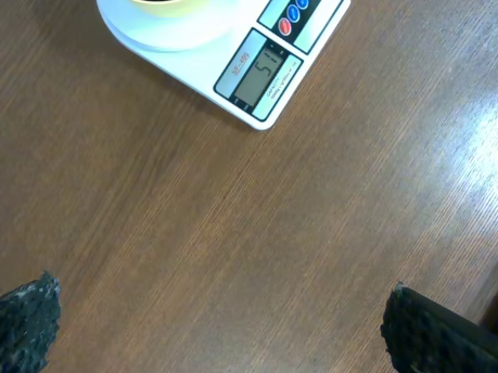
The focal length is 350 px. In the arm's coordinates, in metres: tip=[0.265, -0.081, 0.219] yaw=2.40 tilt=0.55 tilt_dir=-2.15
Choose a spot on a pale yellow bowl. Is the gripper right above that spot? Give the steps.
Pale yellow bowl: at (177, 8)
Going straight down, the gripper lands at: (249, 235)
Offset right in the picture ~ -0.056 m
Offset up in the picture ~ 0.182 m
Picture right, in the arm's axes = (cos(yaw), sin(yaw)) = (cos(2.40), sin(2.40)) = (-0.737, 0.675)
Picture up, in the arm's axes = (-sin(yaw), cos(yaw)) = (-0.675, -0.737)
Move = offset right * picture right + offset up * picture up = -0.056 * (-0.737, 0.675) + 0.182 * (-0.675, -0.737) = (-0.082, -0.172) m
Target = tip + move = (0.265, -0.081) + (-0.082, -0.172) = (0.183, -0.253) m
Distance to move = sqrt((-0.082)**2 + (-0.172)**2) = 0.191 m
Lined up (within 0.02 m)? 0.191 >= 0.02, so no
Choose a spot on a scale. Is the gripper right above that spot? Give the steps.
Scale: at (238, 49)
Going straight down, the gripper lands at: (249, 235)
Offset right in the picture ~ -0.010 m
Offset up in the picture ~ 0.166 m
Picture right, in the arm's axes = (cos(yaw), sin(yaw)) = (cos(2.40), sin(2.40)) = (-0.737, 0.675)
Picture up, in the arm's axes = (-sin(yaw), cos(yaw)) = (-0.675, -0.737)
Move = offset right * picture right + offset up * picture up = -0.010 * (-0.737, 0.675) + 0.166 * (-0.675, -0.737) = (-0.105, -0.129) m
Target = tip + move = (0.265, -0.081) + (-0.105, -0.129) = (0.160, -0.210) m
Distance to move = sqrt((-0.105)**2 + (-0.129)**2) = 0.166 m
Lined up (within 0.02 m)? 0.166 >= 0.02, so no
